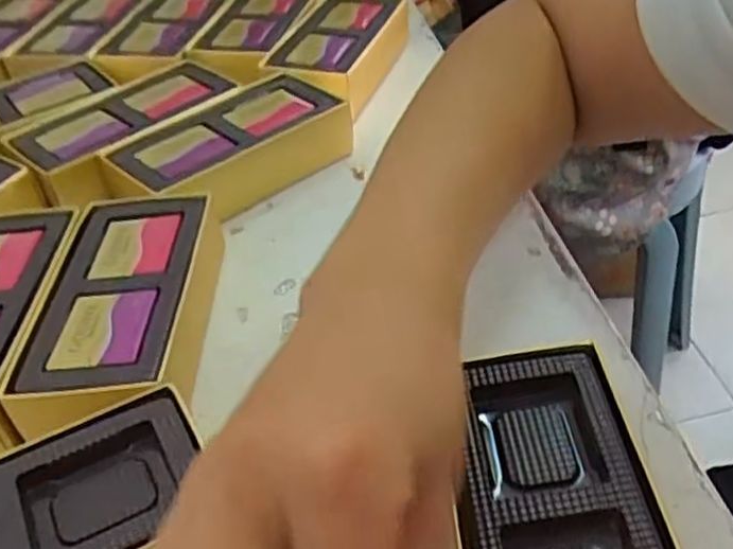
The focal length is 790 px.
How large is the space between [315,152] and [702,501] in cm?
25.0

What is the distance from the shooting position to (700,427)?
1159 millimetres

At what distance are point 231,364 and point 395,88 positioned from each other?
0.803 feet

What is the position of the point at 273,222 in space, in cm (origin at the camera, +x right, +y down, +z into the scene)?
(-4.5, -2.6, 38.5)

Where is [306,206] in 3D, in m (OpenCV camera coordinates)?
(-0.030, -0.034, 0.394)

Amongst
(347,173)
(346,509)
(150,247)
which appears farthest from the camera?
(347,173)

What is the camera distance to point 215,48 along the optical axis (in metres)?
0.476

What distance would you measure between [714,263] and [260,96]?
116.2 cm

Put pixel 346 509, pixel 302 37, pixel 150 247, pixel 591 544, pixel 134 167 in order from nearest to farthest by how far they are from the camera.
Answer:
pixel 346 509
pixel 591 544
pixel 150 247
pixel 134 167
pixel 302 37

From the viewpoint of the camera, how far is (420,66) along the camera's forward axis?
513 mm

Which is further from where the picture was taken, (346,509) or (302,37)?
(302,37)

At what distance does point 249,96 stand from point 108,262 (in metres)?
0.140

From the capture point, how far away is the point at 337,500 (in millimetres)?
156

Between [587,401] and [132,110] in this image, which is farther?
[132,110]

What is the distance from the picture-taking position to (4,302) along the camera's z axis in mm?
310

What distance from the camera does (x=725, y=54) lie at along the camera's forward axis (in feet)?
0.939

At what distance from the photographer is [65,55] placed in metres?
0.492

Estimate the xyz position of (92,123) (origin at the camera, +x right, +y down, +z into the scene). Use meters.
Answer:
(-0.142, -0.079, 0.419)

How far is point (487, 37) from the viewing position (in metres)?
0.345

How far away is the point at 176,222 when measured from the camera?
341 mm

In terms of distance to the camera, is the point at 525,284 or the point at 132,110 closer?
the point at 525,284

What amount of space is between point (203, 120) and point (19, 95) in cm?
12.3

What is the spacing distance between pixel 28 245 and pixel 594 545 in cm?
25.7
